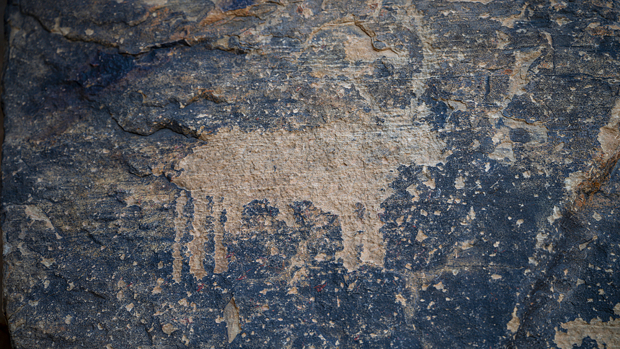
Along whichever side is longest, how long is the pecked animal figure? About 240 mm.
